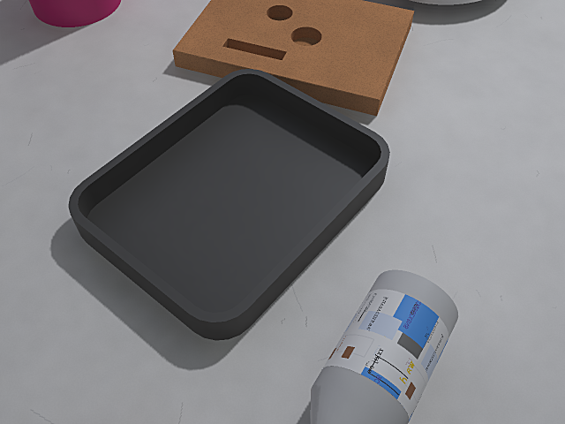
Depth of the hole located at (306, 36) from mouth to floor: 1.1 cm
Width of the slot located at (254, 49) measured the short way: 1.2 cm
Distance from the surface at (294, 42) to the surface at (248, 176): 14.6 cm
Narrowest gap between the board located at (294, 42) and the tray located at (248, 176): 0.7 cm
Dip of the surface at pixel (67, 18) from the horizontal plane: 88°
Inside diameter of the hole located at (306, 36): 2.7 cm
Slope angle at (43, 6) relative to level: 88°
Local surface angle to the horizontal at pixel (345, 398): 32°
